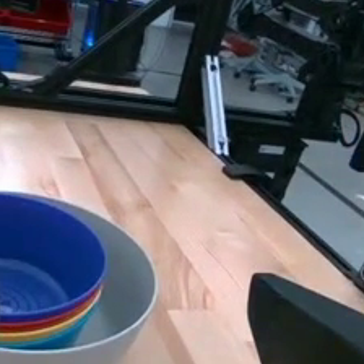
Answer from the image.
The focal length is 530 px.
### i need the depth for the yellow bowl seen at (31, 333)
0.241 metres

### What is the distance between the light blue bowl seen at (78, 325) and the yellow bowl seen at (31, 333), measured point to point?
0.032 metres

### distance from camera to point (106, 56)?
0.764 metres

### Check which of the light blue bowl seen at (78, 325) and point (132, 295) is farther from the camera.
point (132, 295)

### Answer this for the image: point (82, 361) closer to the camera than point (262, 143)? Reply YES or NO.
YES

### Okay, how far behind point (351, 117) does point (329, 221) sit?
1.841 metres

### Point (270, 303) — depth?
0.101 metres

